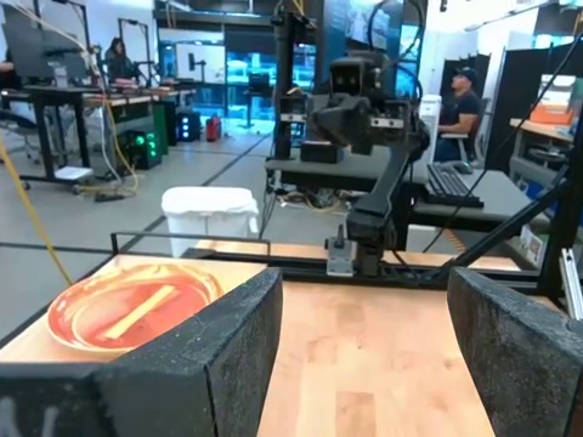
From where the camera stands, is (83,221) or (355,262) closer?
(355,262)

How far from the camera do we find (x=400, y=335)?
615mm

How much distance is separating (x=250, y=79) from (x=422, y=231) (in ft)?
15.63

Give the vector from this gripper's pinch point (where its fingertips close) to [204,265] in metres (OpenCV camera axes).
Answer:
(-0.128, 0.039, 0.397)

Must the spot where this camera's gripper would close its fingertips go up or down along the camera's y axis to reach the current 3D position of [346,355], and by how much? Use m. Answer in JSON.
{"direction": "down", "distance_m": 0.181}

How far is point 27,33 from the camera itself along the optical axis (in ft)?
11.93

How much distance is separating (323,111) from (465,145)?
327.1 centimetres

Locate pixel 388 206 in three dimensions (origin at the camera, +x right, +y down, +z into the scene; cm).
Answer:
(18.8, -2.2, 74.5)

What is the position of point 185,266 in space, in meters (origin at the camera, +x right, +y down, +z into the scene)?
(-0.122, 0.056, 0.471)

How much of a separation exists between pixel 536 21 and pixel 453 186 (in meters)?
4.77

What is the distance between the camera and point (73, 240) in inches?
112.60

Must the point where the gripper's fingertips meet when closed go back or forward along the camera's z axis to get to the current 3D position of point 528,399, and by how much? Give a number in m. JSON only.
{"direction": "back", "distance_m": 0.042}

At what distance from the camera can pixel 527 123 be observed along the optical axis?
283.6 centimetres

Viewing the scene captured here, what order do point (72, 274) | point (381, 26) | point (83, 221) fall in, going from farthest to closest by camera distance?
point (83, 221) > point (72, 274) > point (381, 26)

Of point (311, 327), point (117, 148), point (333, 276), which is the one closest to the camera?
point (311, 327)

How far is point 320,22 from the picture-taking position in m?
0.92

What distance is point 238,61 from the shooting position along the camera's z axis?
5.39m

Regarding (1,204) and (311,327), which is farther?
(1,204)

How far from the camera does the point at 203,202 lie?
2.00 metres

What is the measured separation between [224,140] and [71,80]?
7.381 ft

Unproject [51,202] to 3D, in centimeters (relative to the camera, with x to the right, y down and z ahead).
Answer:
(-204.9, -13.9, 359.0)

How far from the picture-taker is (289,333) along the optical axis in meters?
0.62

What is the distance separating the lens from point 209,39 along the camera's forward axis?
5327mm

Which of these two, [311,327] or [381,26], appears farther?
[381,26]

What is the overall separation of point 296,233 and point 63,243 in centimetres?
160.6

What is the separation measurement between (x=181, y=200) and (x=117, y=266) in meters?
1.56

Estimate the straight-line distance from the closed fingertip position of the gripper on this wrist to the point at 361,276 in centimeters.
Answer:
68.2
